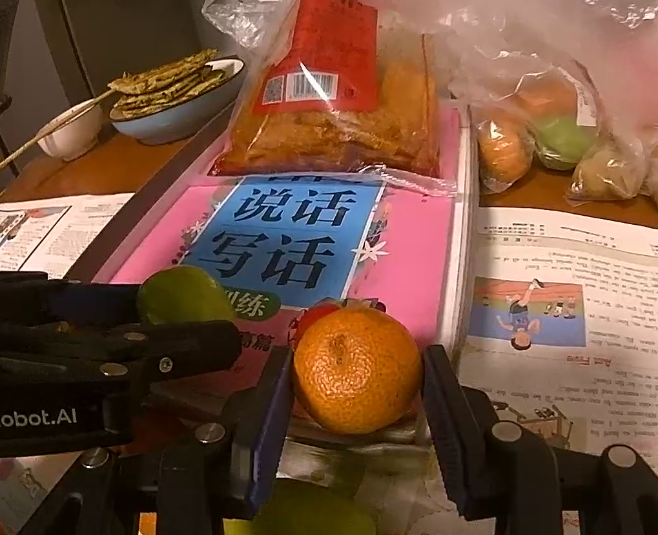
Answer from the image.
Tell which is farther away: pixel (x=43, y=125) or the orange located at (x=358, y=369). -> pixel (x=43, y=125)
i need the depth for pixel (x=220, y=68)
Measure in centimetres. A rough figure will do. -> 48 centimetres
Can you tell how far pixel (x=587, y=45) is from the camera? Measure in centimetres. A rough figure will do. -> 17 centimetres
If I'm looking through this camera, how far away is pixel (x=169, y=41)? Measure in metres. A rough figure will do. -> 1.07 metres
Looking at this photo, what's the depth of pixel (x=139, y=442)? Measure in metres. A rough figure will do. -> 0.14 metres
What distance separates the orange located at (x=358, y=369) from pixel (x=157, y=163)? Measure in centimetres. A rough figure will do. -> 37 centimetres
